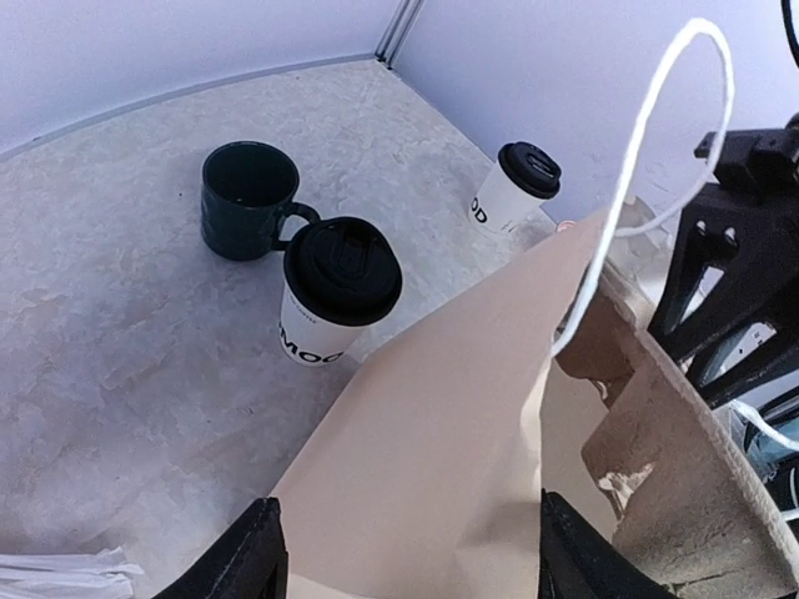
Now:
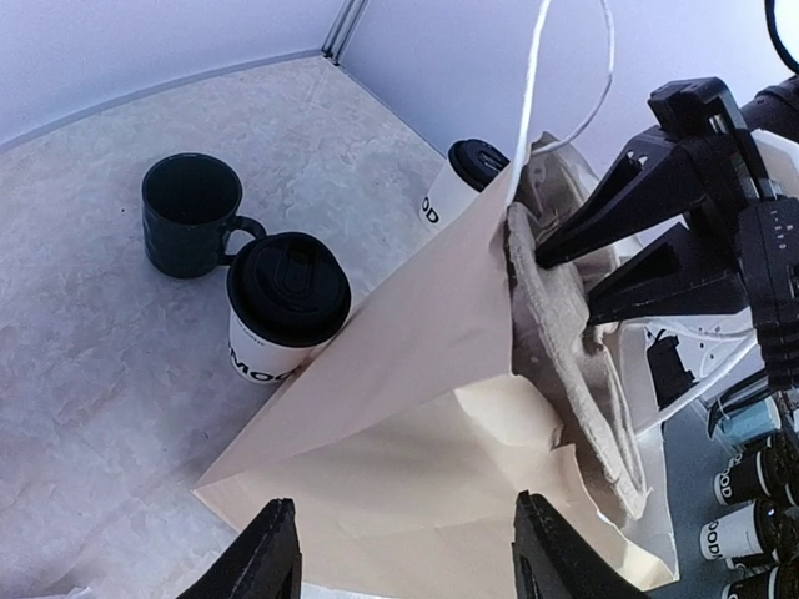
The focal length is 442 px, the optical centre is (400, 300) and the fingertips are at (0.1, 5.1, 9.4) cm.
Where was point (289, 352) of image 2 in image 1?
[339, 331]
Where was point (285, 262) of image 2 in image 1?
[340, 245]
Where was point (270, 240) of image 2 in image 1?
[326, 223]
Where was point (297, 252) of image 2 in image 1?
[352, 238]
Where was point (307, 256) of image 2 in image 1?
[362, 242]
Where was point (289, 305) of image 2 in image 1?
[342, 284]
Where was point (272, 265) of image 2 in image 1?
[328, 246]
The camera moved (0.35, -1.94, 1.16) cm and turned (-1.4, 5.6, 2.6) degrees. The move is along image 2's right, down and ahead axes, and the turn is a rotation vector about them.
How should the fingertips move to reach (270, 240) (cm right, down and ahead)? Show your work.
Same point in image 1: (326, 223)
Lens distortion: small
With the camera's turn undone = (326, 223) rotated by (1.4, -5.6, -2.6) degrees = (276, 215)
Disparity in y = 215 − 240 = -25 px
Pixels from centre = 215 − 300 = -85 px
Depth = (focal length × move down − pixels from centre × move ahead) / disparity = (442 × (-1.94) − (-85) × 1.16) / (-25) = (-857.48 − (-98.6)) / (-25) = -758.88 / (-25) = 30.4 cm
Right of the camera ≈ -9.3 cm
Down from the camera ≈ -4.3 cm
Offset = (right, down, depth) − fingertips = (-9.3, -4.3, 30.4) − (0.1, 5.1, 9.4) = (-9.4, -9.4, 21.0) cm
Between the fingers? no
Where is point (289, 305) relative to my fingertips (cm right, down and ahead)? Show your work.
Same point in image 1: (342, 284)
Lens distortion: small
With the camera's turn undone = (342, 284) rotated by (1.4, -5.6, -2.6) degrees = (296, 276)
Disparity in y = 276 − 305 = -29 px
Pixels from centre = 276 − 300 = -24 px
Depth = (focal length × move down − pixels from centre × move ahead) / disparity = (442 × (-1.94) − (-24) × 1.16) / (-29) = (-857.48 − (-27.84)) / (-29) = -829.64 / (-29) = 28.6 cm
Right of the camera ≈ -7.4 cm
Down from the camera ≈ 0.3 cm
Offset = (right, down, depth) − fingertips = (-7.4, 0.3, 28.6) − (0.1, 5.1, 9.4) = (-7.5, -4.8, 19.2) cm
Between the fingers? no
